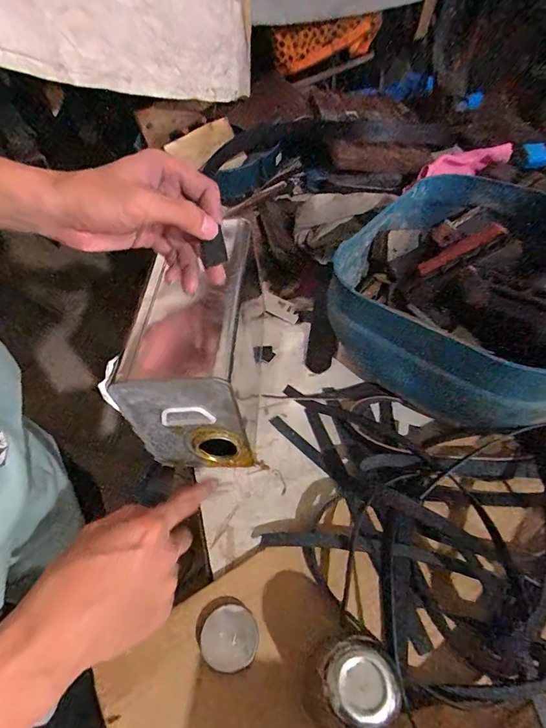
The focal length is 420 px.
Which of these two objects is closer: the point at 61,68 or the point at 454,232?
the point at 454,232

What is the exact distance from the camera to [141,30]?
0.711 metres

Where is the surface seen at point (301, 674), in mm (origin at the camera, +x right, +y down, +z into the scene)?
(24, 255, 343)

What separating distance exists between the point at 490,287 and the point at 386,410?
186mm

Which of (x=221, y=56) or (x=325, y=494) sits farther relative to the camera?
(x=221, y=56)

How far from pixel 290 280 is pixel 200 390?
328 mm

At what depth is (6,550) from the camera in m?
0.318

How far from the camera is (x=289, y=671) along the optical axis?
345 millimetres

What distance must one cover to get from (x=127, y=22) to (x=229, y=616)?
0.874 meters

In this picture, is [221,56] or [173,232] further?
[221,56]

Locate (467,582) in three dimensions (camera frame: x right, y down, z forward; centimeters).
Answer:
(17.1, 19.2, 36.8)

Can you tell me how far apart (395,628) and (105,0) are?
36.75 inches

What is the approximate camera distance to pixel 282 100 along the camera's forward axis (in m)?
0.942

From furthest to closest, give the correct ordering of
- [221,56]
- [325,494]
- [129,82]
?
[221,56], [129,82], [325,494]

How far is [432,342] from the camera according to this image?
1.620ft

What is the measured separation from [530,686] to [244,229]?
1.623 feet

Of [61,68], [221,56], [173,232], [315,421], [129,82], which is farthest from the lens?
[221,56]

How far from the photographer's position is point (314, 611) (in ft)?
1.206

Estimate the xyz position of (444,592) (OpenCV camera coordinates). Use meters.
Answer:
(0.151, 0.201, 0.368)

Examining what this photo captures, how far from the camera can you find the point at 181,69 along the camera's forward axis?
0.772 meters

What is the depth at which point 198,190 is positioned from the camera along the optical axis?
13.30 inches

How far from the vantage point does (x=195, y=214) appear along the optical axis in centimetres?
32.3

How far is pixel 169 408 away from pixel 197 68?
723mm
